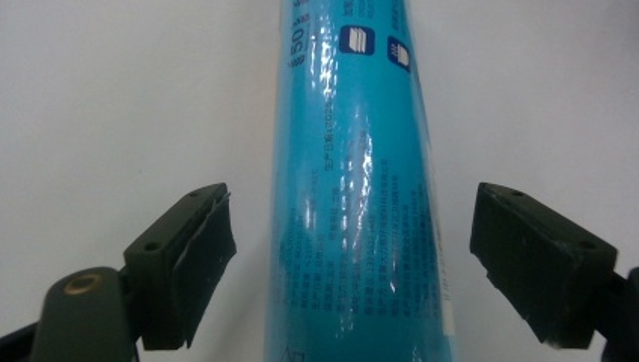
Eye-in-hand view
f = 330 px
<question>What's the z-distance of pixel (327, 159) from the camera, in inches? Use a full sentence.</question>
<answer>The distance from the camera to pixel (327, 159) is 3.8 in.</answer>
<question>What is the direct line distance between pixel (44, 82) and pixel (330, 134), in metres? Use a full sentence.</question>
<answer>The real-world distance between pixel (44, 82) and pixel (330, 134) is approximately 0.146 m.</answer>
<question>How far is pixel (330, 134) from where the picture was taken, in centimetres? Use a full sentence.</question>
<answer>From where the picture was taken, pixel (330, 134) is about 9.8 cm away.</answer>
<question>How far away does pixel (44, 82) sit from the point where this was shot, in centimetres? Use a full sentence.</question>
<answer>Pixel (44, 82) has a depth from the camera of 15.2 cm.</answer>
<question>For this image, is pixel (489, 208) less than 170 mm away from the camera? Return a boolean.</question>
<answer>True</answer>
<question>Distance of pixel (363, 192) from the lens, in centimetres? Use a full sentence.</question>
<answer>Along the camera's viewing axis, pixel (363, 192) is 9.2 cm out.</answer>
